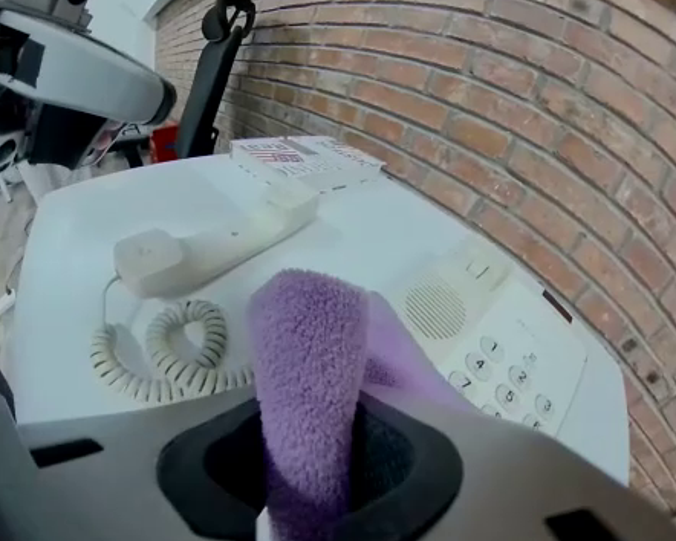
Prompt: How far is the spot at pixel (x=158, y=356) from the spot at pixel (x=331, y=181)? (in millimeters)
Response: Looks like 330 mm.

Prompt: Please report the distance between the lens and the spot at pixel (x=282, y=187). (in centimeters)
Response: Its depth is about 23.5 cm.

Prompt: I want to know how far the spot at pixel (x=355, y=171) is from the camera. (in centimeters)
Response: Maybe 39.3 cm.

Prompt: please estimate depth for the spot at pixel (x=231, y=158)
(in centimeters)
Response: Roughly 36.0 cm.

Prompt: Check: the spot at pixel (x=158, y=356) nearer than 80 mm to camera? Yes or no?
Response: no

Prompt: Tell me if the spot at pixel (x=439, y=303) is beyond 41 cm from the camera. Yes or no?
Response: no

